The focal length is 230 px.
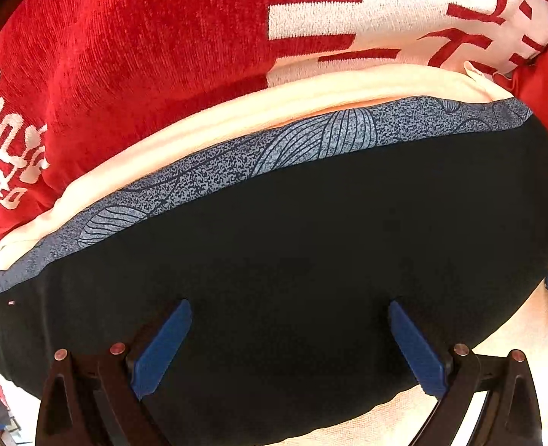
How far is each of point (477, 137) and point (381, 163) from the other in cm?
12.8

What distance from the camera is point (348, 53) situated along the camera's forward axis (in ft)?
0.55

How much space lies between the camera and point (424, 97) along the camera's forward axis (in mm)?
160

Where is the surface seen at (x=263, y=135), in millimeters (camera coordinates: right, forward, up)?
(-8, 169, 66)

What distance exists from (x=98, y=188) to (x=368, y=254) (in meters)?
0.26

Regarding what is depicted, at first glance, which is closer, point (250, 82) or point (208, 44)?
point (208, 44)

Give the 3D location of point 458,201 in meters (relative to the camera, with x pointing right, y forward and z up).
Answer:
(0.136, 0.135, 0.017)

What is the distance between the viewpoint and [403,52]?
0.16m

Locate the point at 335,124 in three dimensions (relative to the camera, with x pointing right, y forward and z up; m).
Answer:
(0.045, 0.163, 0.074)

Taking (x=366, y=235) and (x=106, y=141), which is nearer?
(x=366, y=235)

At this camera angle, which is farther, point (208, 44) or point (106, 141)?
point (106, 141)

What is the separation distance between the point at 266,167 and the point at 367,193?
7.3 cm

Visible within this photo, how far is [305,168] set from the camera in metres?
0.16

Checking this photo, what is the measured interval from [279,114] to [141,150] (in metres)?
0.14

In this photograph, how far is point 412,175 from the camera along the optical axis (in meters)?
0.15

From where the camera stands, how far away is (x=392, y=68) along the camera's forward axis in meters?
0.18

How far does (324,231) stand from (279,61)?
0.15 m

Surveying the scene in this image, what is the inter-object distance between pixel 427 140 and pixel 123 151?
28.9 cm

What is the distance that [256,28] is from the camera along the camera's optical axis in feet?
0.42

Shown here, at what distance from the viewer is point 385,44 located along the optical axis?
6.11 inches

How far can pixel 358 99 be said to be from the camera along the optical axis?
0.18 metres
